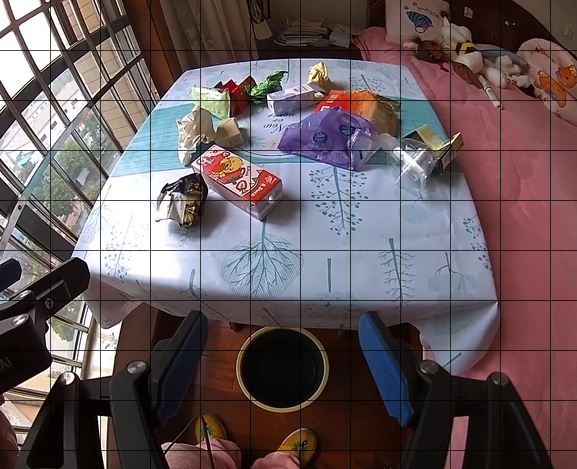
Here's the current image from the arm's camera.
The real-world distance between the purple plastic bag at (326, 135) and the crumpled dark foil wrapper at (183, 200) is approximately 23.8 cm.
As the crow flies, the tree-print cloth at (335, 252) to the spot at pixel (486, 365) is 36.1 cm.
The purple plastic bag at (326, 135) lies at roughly 40.1 cm from the camera.
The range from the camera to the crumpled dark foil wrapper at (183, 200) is 35.1 cm.
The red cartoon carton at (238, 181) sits 35.8 cm from the camera.
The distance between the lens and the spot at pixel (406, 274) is 30.8 cm.
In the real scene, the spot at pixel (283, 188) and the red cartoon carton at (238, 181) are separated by 7.1 cm, point to point.
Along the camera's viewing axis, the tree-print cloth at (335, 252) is 33.4 cm out.
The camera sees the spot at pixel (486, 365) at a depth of 33.6 cm.
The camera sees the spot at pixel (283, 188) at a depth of 39.3 cm.
